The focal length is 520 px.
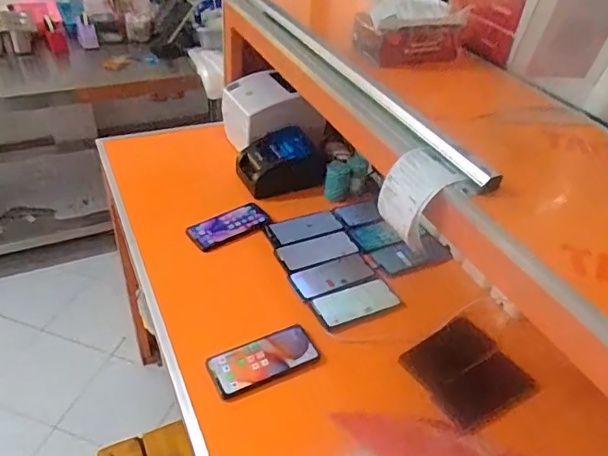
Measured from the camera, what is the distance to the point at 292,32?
108.7cm

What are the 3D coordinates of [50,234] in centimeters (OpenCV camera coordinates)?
(-102.6, 2.8, 210.1)

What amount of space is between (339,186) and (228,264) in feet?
2.378

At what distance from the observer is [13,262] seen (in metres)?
2.057

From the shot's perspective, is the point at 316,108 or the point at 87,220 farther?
the point at 87,220

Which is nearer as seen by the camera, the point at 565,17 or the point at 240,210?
the point at 565,17

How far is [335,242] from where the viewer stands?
3.476ft

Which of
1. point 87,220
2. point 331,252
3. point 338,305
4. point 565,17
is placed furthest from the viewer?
point 87,220

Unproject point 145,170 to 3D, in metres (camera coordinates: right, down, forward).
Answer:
(-0.452, -0.164, 1.476)

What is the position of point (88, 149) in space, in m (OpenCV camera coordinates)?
(-1.017, -0.373, 2.448)

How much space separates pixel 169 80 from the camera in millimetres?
1974

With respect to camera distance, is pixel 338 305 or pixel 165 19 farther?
pixel 165 19

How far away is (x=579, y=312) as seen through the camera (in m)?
0.526

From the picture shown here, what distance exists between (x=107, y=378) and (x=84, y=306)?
14.29 inches

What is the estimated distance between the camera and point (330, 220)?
3.663 ft

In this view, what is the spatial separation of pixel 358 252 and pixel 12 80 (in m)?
1.703

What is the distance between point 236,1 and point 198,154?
448 millimetres

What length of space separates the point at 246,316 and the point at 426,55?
111.0cm

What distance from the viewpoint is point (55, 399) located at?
173.9cm

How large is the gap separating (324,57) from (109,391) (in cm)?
134.3

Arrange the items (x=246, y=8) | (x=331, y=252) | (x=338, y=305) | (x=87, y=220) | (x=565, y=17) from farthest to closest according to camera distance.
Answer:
(x=87, y=220), (x=246, y=8), (x=331, y=252), (x=338, y=305), (x=565, y=17)

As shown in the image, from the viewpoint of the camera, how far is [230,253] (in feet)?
5.791

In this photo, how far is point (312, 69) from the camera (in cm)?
116.6
